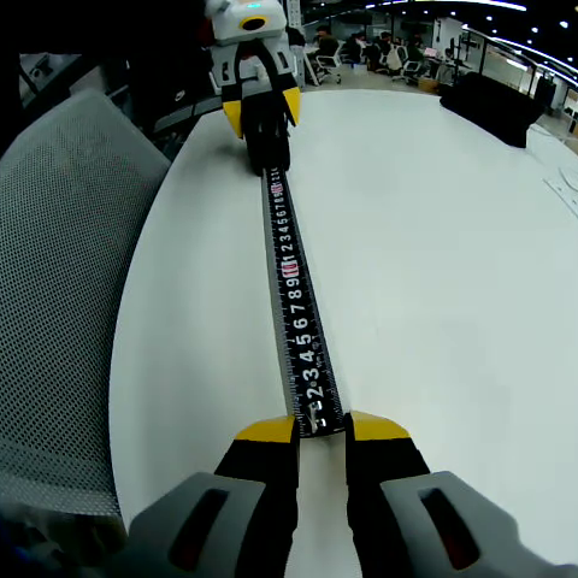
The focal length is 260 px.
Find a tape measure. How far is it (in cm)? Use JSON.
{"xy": [302, 352], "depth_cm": 13.7}
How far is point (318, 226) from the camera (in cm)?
20.1
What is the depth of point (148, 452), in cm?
11.3
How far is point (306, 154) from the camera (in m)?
0.273
